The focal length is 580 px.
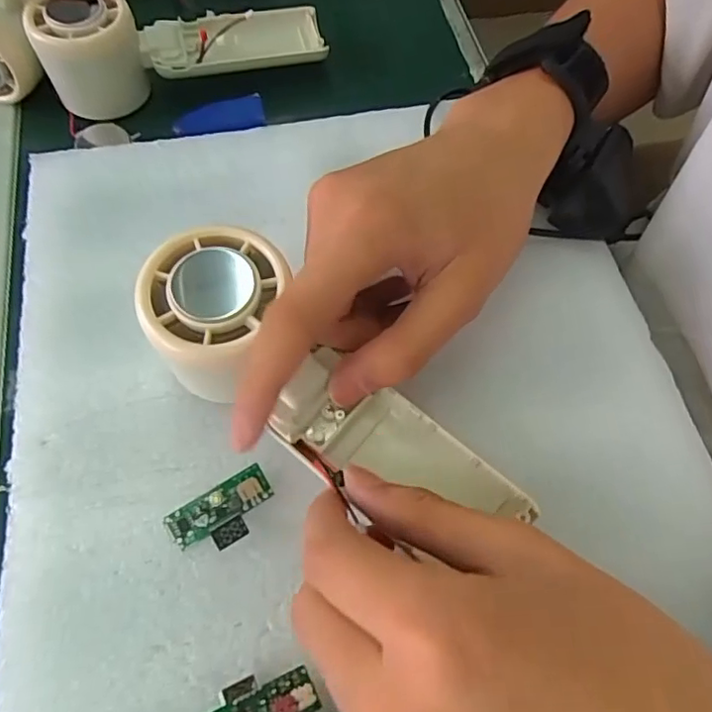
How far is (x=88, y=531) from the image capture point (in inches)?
8.84

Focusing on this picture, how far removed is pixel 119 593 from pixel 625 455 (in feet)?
0.667

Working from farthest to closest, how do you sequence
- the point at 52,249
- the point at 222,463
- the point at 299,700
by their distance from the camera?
1. the point at 52,249
2. the point at 222,463
3. the point at 299,700

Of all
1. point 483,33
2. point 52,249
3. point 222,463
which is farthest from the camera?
point 483,33

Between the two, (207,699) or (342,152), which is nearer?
(207,699)

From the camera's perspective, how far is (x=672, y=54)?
0.935ft

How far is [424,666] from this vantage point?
0.130m

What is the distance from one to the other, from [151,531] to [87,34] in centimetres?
26.3

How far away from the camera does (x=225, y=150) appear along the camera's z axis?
31.2cm

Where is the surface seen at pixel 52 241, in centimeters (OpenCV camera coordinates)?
(-14.5, -5.6, 28.2)

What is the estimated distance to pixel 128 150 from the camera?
309 millimetres

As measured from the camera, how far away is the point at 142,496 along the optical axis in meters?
0.230

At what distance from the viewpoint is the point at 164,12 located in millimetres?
440

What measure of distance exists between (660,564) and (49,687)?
0.222m

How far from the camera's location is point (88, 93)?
1.098ft

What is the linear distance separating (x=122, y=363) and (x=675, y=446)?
23.9cm

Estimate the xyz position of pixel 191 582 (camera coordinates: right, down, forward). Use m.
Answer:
(-0.058, 0.080, 0.216)

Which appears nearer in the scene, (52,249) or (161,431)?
(161,431)

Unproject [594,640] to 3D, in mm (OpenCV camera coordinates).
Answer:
(58, 68, 143)

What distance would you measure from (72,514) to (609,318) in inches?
9.36

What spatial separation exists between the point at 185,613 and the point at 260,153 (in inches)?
8.85

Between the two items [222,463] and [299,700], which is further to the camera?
[222,463]

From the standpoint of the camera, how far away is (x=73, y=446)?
0.786 ft
